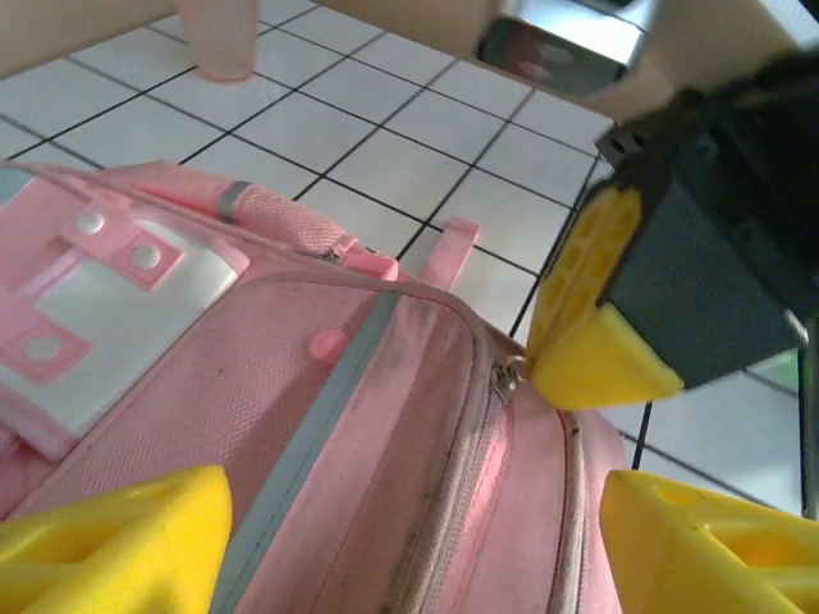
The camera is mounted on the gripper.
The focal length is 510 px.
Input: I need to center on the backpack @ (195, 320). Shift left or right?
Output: Left.
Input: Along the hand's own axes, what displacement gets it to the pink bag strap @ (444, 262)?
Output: 2.5 cm to the right / 6.7 cm down / 29.1 cm forward.
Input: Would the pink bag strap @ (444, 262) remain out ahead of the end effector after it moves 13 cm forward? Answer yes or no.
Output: Yes.
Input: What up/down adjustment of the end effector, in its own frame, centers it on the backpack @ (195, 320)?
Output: 3.3 cm down.
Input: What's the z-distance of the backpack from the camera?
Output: Approx. 22.8 cm.
